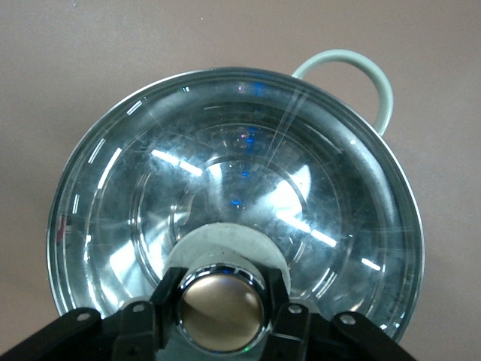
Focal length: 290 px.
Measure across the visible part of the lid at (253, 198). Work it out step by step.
Physical size: about 22.0 cm
Opposite edges: (60, 183), (416, 211)
Size in the image = sqrt((416 - 60)^2 + (211 - 183)^2) = 357 px
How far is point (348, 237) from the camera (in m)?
0.208
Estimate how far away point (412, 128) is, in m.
0.302
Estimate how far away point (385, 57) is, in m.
0.295
